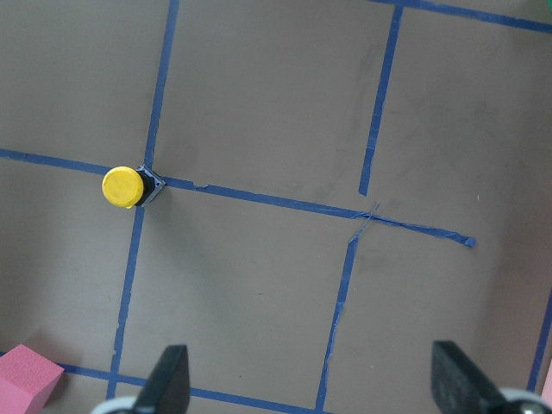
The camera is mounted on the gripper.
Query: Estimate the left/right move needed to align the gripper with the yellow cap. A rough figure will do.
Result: Left by 16 cm
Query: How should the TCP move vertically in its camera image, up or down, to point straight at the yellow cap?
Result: Up
